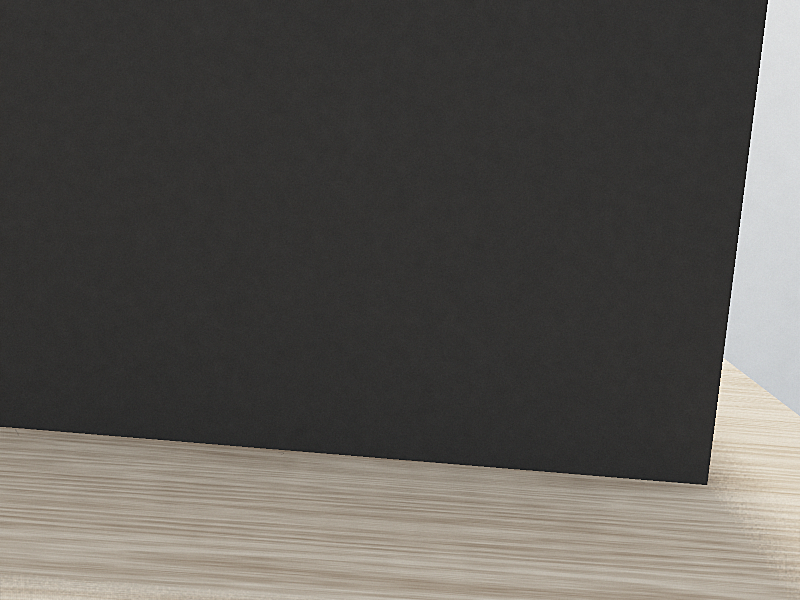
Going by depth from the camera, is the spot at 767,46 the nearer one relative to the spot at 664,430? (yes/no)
no
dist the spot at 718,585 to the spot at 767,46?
99 in
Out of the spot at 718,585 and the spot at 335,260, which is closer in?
the spot at 718,585
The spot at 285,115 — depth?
17 in
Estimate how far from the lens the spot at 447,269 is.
17 in
